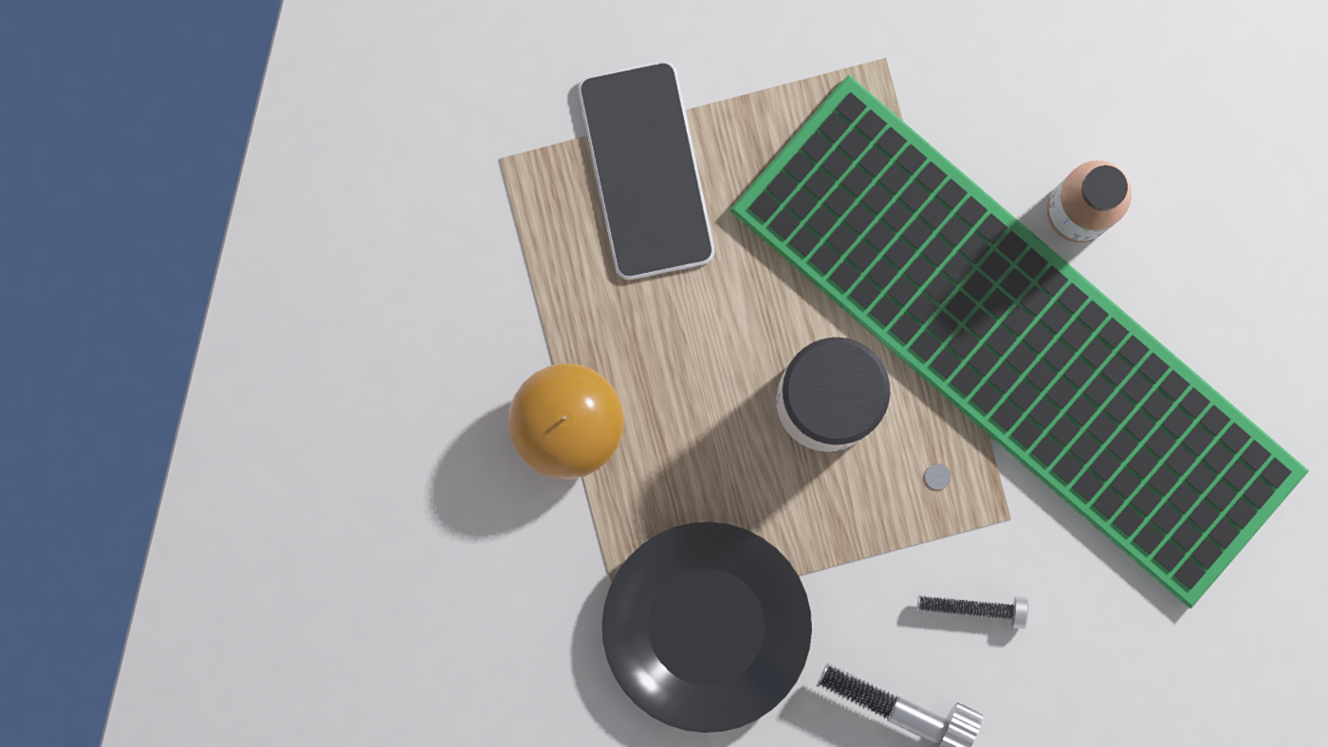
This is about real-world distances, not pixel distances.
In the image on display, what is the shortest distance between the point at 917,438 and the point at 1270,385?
25.7 centimetres

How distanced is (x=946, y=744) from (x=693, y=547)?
0.739 ft

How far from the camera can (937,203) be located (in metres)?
2.261

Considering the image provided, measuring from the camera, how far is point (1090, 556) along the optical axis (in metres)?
2.263

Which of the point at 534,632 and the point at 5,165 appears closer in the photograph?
the point at 534,632

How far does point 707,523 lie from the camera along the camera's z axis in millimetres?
2240

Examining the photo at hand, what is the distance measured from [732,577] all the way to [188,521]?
391mm

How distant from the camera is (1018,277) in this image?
2.258 meters

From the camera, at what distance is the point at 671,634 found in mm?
2252

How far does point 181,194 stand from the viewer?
10.212 feet

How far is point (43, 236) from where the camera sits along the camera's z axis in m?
3.109

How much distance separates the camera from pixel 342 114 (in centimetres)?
228.2

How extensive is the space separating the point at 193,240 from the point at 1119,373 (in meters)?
1.170

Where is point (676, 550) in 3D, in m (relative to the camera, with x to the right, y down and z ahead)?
(0.009, 0.126, 2.246)

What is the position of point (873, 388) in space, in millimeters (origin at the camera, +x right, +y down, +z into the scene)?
(143, 10, 2158)

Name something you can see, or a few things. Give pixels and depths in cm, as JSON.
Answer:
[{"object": "coin", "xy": [937, 476], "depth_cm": 226.3}, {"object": "phone", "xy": [646, 170], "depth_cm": 227.1}]
